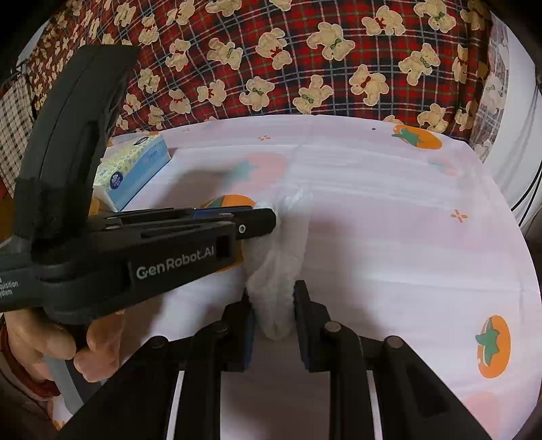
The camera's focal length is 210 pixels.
- line length the surface at x=430, y=158 to the surface at x=444, y=211 (m): 0.110
- the surface at x=209, y=297 depth value (m): 0.135
- which nearer the surface at x=180, y=215 vs the surface at x=131, y=109: surface at x=180, y=215
- lens-to-surface at x=444, y=211 distance (m): 0.151
- the surface at x=425, y=234 camera range (m): 0.140
